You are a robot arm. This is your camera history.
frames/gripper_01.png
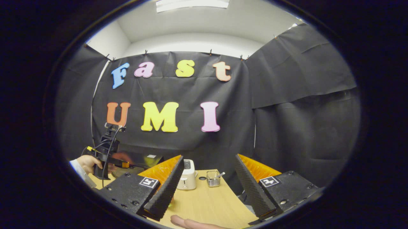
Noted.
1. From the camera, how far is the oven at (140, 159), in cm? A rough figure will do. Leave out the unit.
47
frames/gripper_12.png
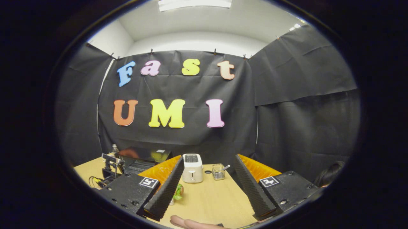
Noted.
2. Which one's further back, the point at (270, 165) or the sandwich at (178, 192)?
point at (270, 165)
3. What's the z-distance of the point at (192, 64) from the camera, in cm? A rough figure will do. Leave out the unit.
100
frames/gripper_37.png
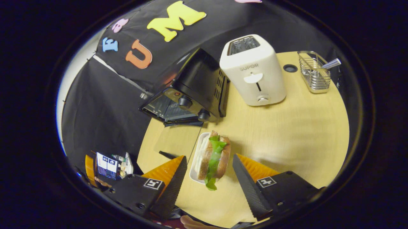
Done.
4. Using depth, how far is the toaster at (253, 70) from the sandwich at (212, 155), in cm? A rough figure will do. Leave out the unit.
19
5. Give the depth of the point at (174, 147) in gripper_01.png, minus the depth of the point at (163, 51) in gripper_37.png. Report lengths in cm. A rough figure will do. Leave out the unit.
32
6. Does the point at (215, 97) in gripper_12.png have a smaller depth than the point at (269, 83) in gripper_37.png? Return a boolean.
False
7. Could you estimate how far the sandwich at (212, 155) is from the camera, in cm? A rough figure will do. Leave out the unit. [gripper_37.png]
14
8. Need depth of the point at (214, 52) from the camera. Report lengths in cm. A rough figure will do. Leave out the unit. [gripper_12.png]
105
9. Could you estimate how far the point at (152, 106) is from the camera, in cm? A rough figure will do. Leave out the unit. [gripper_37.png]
44
